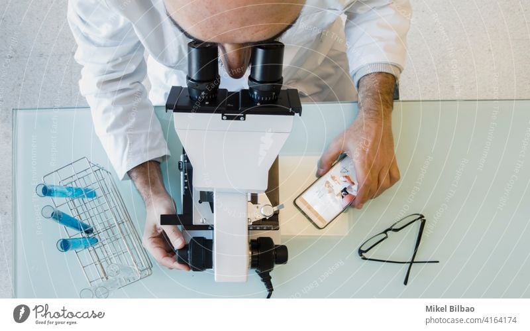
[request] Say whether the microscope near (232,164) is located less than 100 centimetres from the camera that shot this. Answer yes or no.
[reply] Yes.
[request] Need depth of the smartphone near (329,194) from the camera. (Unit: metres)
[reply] 1.052
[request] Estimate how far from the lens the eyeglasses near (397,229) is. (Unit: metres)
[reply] 1.045
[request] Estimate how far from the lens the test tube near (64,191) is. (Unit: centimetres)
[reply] 103.5
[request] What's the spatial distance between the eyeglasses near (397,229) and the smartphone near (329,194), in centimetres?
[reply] 13.3
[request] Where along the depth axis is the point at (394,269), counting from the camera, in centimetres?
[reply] 104.1
